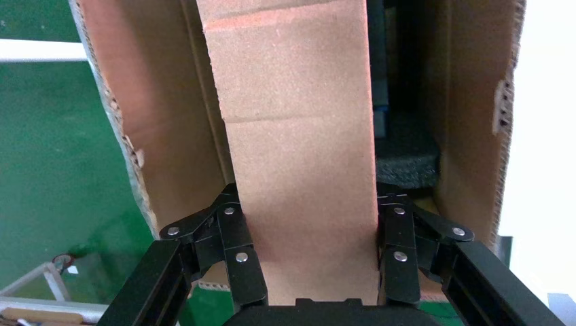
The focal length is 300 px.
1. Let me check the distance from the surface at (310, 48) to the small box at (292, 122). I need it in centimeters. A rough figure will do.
3cm
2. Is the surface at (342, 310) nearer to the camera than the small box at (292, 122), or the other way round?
the surface at (342, 310)
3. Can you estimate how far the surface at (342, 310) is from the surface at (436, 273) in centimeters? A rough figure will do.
7cm
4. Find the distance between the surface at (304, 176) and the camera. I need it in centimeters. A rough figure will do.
12cm
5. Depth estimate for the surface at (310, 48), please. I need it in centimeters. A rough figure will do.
10cm
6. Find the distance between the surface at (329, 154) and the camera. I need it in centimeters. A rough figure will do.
11cm
